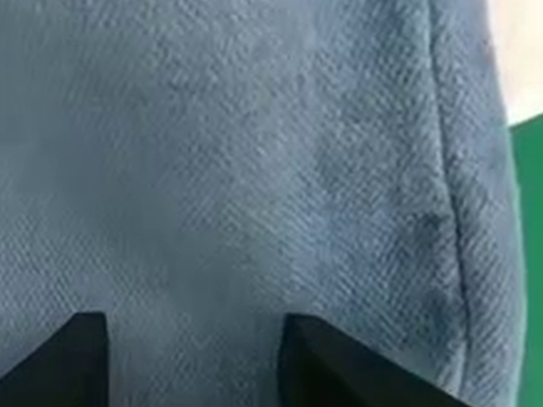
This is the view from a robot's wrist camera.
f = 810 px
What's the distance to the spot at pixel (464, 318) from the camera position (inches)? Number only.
4.7
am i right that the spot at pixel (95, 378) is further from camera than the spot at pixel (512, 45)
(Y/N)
N
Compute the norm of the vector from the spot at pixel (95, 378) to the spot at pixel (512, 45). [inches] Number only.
4.0
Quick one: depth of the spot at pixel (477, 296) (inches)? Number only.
4.7
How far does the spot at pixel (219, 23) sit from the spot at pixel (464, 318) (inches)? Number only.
2.1
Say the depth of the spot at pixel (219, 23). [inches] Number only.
4.7
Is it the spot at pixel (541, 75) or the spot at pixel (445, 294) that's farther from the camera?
spot at pixel (541, 75)
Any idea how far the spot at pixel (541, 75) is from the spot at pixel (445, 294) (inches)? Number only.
2.1
